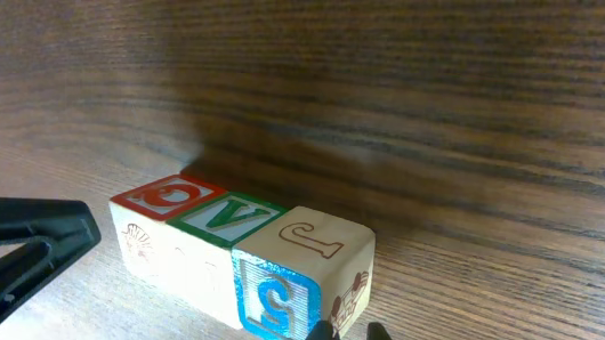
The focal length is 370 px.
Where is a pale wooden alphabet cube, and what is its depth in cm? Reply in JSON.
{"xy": [303, 260], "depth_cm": 9.6}
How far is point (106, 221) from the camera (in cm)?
20.2
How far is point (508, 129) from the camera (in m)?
0.08
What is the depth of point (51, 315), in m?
0.32
